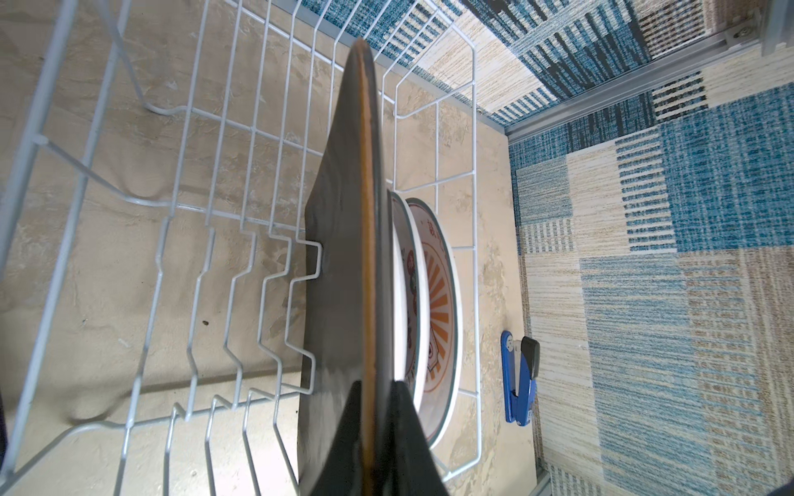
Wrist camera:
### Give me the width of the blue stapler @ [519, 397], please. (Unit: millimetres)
Approximately 57 mm

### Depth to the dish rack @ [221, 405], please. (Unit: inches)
Approximately 9.5 in

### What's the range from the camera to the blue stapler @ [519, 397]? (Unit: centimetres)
Approximately 51.2 cm

